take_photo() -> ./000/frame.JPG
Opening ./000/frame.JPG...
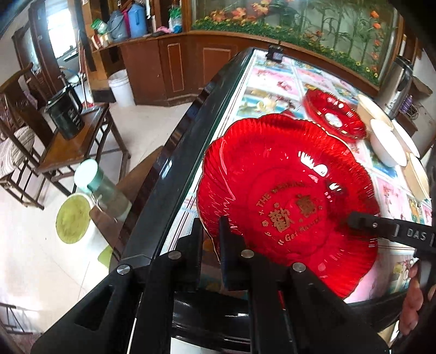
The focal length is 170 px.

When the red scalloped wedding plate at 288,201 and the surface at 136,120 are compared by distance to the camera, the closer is the red scalloped wedding plate at 288,201.
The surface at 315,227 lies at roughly 15 cm from the camera.
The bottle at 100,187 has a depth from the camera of 29 cm.
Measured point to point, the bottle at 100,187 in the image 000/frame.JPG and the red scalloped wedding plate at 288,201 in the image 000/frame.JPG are 33 cm apart.
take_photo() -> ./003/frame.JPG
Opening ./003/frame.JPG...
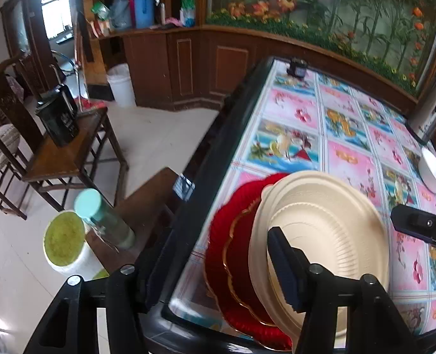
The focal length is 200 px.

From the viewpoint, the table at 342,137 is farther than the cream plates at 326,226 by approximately 20 cm.
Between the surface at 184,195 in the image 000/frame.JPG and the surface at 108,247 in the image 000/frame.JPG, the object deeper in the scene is the surface at 108,247 in the image 000/frame.JPG.
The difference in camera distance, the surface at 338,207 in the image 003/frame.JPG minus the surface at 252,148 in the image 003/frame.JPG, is -16 cm.
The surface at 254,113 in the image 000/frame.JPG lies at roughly 26 cm from the camera.
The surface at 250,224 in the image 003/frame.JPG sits 20 cm from the camera.
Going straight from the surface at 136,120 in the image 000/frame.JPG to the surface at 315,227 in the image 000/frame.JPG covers 162 cm.
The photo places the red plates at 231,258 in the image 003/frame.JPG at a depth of 18 cm.
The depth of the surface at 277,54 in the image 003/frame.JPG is 110 cm.
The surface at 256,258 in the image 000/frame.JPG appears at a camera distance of 7 cm.
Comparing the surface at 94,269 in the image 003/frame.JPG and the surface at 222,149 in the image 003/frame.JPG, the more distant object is the surface at 94,269 in the image 003/frame.JPG.
